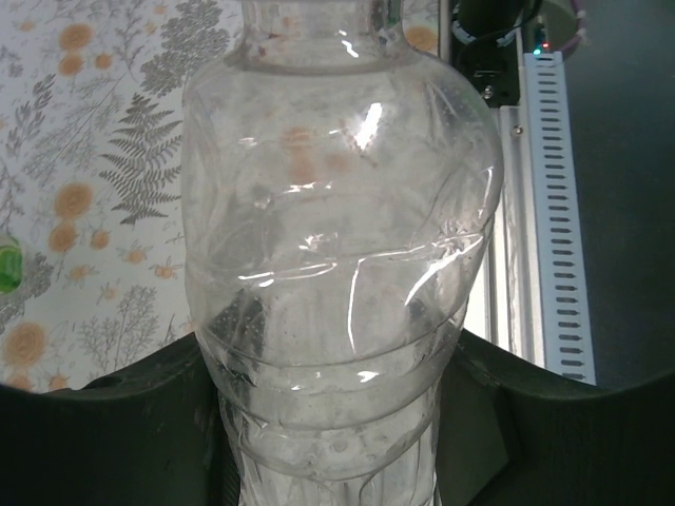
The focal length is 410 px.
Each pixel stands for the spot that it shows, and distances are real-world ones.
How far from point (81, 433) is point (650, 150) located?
512 millimetres

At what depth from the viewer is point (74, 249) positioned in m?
0.407

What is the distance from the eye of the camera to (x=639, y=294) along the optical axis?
36.6 cm

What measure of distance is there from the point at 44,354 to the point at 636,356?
528 mm

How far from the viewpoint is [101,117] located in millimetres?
452

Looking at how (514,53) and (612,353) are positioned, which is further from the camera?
(514,53)

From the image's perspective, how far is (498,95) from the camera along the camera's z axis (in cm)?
42.6

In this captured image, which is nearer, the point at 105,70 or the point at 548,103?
the point at 548,103

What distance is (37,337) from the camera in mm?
383

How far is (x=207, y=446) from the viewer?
87mm

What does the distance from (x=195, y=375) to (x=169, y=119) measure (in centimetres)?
42.7

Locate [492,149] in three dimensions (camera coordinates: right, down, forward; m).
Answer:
(0.157, -0.104, 0.408)

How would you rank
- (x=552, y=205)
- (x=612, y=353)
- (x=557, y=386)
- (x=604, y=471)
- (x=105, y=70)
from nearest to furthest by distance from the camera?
(x=604, y=471), (x=557, y=386), (x=612, y=353), (x=552, y=205), (x=105, y=70)

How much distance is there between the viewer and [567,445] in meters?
0.053

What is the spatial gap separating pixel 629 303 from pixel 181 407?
0.410 metres

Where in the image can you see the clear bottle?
[338, 264]

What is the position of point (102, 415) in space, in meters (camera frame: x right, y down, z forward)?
(-0.029, 0.021, 0.052)

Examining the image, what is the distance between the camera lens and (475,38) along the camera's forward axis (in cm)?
43.8
